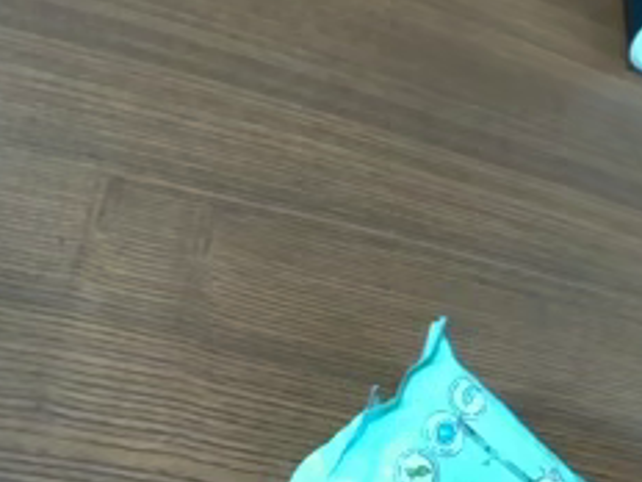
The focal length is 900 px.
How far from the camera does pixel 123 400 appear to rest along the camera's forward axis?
0.29m

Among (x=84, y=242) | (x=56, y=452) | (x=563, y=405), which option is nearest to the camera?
(x=56, y=452)

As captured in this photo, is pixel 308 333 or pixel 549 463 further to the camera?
pixel 308 333

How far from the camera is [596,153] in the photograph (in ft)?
1.26

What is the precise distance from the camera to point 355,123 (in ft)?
1.15

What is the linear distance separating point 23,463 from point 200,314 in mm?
71

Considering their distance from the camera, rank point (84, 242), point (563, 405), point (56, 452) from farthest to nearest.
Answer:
point (563, 405)
point (84, 242)
point (56, 452)

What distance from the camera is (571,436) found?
33.1 cm

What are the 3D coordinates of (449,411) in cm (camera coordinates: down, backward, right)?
(5.5, -28.9, 4.2)

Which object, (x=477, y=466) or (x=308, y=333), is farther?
(x=308, y=333)

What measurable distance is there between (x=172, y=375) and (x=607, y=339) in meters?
0.17

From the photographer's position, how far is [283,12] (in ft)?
1.18

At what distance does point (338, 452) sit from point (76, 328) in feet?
0.30

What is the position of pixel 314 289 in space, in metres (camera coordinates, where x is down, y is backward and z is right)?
(0.017, -0.320, -0.002)

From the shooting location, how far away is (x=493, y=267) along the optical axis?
348 mm

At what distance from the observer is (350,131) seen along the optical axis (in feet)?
1.14

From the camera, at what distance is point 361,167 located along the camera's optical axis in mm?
344

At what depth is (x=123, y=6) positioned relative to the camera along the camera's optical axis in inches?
13.24

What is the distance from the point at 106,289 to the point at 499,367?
5.66 inches

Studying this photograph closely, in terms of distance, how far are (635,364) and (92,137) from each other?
0.22 metres

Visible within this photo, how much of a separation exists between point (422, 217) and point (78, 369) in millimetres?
138

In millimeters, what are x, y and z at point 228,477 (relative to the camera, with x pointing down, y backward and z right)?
(75, -287, -29)
